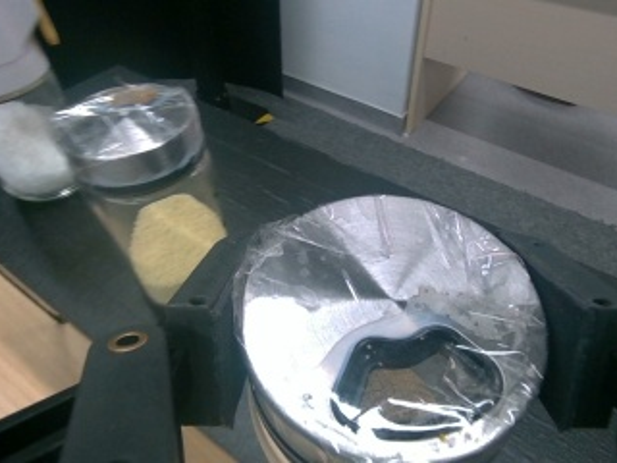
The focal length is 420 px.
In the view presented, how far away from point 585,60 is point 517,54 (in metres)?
0.20

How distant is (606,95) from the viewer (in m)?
1.20

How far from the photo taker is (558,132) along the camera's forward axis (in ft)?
5.62

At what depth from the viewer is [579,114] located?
1.79 m

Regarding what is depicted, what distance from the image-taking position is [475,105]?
186.0 centimetres

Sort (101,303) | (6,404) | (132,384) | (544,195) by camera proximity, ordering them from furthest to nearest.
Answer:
(544,195), (6,404), (101,303), (132,384)

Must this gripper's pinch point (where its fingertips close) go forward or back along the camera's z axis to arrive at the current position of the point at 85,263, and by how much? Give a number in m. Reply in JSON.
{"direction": "forward", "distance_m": 0.183}

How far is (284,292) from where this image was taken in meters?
0.09

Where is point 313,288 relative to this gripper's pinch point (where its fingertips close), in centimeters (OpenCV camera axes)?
(-1.6, 0.5, -2.4)

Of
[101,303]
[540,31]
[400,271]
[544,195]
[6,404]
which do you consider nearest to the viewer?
[400,271]

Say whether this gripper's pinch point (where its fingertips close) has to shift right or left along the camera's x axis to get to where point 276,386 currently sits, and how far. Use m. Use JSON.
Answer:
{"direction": "left", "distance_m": 0.023}

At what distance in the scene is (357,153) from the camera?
1.65m

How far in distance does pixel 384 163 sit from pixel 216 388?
5.187 feet

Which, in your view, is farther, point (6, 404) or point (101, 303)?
point (6, 404)

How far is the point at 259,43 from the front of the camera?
1547 mm

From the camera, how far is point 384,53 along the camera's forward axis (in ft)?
5.03

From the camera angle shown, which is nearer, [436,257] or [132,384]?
[132,384]

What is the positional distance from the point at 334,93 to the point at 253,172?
5.066 feet

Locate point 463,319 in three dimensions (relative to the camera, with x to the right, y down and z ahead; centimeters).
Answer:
(3.1, 1.8, 8.2)

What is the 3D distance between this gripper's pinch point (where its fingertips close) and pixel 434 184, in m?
1.49

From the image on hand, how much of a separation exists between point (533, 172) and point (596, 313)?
5.593 feet

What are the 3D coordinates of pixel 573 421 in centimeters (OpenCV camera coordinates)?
(5.3, 3.8, 7.9)

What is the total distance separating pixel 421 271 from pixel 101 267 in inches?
10.25

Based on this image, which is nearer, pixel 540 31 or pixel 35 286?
pixel 35 286

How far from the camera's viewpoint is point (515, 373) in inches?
2.96

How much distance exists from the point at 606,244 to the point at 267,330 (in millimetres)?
1564

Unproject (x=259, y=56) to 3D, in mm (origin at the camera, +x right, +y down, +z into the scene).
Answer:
(-181, -653, 1589)
